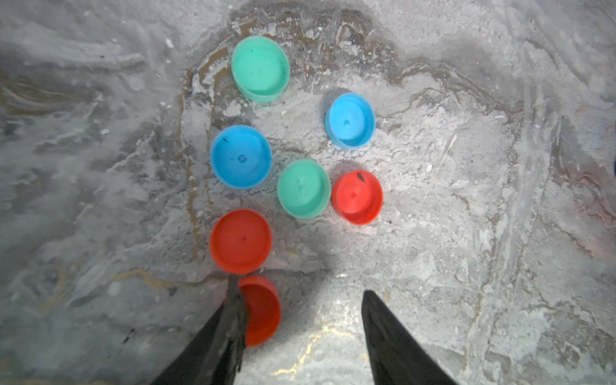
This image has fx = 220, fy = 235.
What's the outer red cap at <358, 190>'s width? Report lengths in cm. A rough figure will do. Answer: 3 cm
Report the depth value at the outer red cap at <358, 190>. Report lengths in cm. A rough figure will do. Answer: 11 cm
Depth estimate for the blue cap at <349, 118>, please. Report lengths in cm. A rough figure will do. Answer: 12 cm
